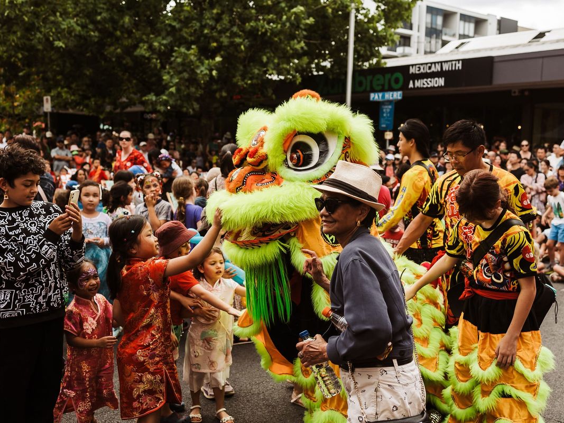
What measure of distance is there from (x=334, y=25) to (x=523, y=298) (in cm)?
1485

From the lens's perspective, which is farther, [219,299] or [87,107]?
[87,107]

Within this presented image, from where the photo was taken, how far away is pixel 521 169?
11540 mm

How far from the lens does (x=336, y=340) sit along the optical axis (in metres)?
2.24

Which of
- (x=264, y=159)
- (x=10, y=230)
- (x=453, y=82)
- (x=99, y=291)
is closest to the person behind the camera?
(x=10, y=230)

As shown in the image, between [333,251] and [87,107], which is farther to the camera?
[87,107]

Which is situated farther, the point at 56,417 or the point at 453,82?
the point at 453,82

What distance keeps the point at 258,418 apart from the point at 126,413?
1.17 metres

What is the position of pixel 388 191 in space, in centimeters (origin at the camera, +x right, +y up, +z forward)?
(119, 22, 628)

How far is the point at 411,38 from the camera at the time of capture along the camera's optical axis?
5463 cm

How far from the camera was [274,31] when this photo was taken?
14256 mm

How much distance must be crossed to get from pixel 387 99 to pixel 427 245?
11.2 metres

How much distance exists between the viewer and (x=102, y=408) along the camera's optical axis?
4326mm

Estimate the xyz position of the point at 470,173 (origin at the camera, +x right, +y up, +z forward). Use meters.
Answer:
(1.03, 0.21, 3.04)

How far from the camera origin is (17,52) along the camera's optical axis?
14.4 m

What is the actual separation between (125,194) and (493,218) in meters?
4.04

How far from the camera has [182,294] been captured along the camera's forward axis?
3.84 m

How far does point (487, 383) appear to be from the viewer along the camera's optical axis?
3109 millimetres

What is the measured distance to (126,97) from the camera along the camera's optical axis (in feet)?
52.1

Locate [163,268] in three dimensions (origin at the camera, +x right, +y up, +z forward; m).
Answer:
(-0.69, -0.33, 3.27)

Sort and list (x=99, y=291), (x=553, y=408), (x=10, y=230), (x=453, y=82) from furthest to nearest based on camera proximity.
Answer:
1. (x=453, y=82)
2. (x=99, y=291)
3. (x=553, y=408)
4. (x=10, y=230)

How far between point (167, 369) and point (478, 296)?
191 centimetres

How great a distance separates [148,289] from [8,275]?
29.6 inches
